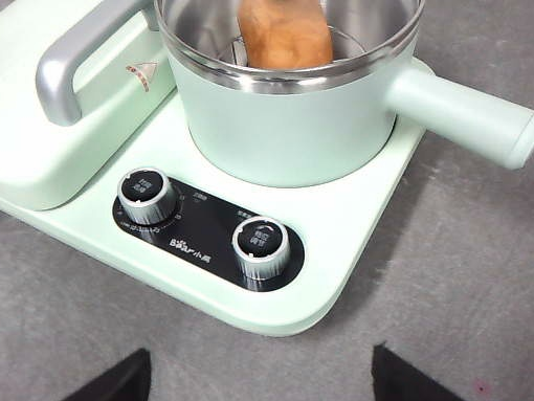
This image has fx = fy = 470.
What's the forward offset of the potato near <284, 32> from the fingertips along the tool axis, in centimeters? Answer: approx. 19.8 centimeters
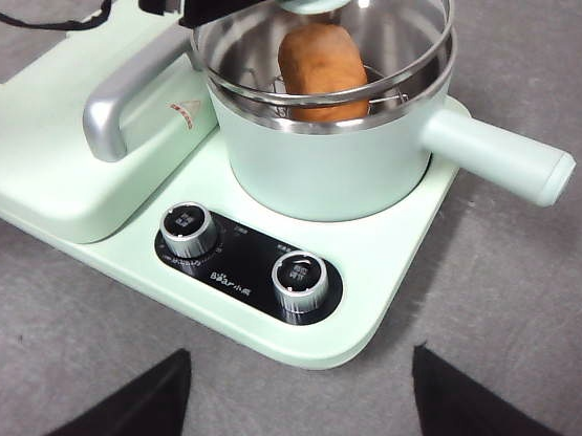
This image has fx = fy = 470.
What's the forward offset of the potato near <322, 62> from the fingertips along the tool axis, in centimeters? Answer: approx. 21.1 centimeters
